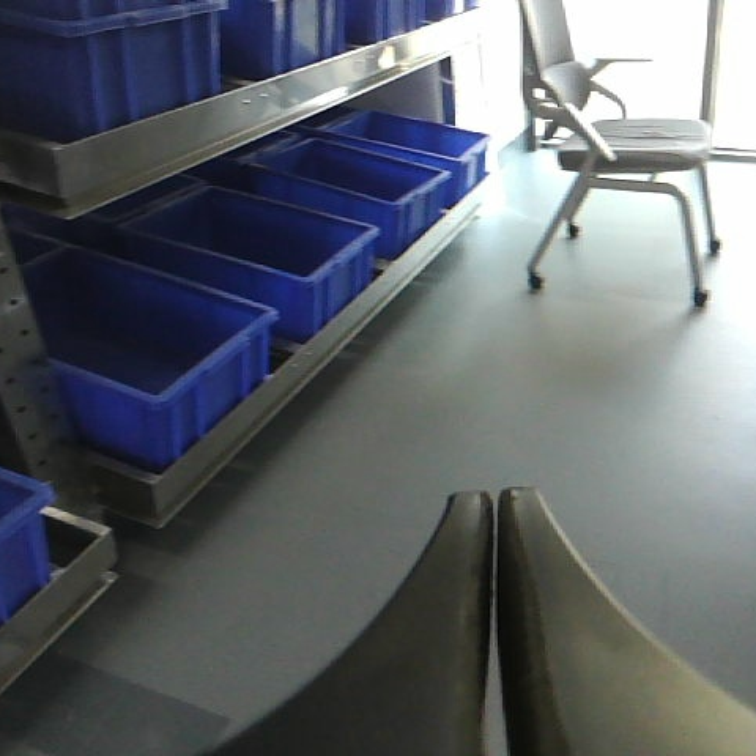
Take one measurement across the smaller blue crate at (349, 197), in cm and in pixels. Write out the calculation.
Real size ~ 52.5 cm
Opposite edges: (251, 171), (435, 220)
Size in the image = sqrt((435 - 251)**2 + (220 - 171)**2) = 190 px
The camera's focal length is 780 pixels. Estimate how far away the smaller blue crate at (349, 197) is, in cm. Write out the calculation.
Depth = focal length * real size / size in the image = 780 * 52.5 / 190 = 215.5 cm
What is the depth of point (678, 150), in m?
2.239
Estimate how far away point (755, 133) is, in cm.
369.4
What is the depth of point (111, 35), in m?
1.066
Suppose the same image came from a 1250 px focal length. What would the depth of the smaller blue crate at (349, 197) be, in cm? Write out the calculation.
Depth = focal length * real size / size in the image = 1250 * 52.5 / 190 = 345.4 cm
